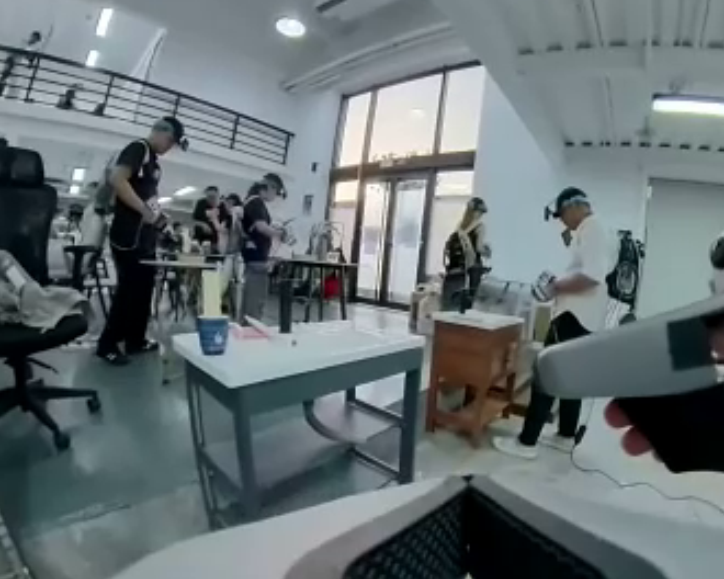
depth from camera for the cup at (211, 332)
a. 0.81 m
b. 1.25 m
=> a
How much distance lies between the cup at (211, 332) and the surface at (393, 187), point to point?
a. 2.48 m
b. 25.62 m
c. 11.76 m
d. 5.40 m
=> d
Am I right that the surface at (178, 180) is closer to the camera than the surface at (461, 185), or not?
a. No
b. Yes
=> a
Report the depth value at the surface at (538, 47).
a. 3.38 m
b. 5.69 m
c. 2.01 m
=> c
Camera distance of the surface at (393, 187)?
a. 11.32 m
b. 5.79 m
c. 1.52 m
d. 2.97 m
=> b
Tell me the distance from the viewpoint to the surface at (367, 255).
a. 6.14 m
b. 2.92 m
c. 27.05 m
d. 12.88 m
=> a
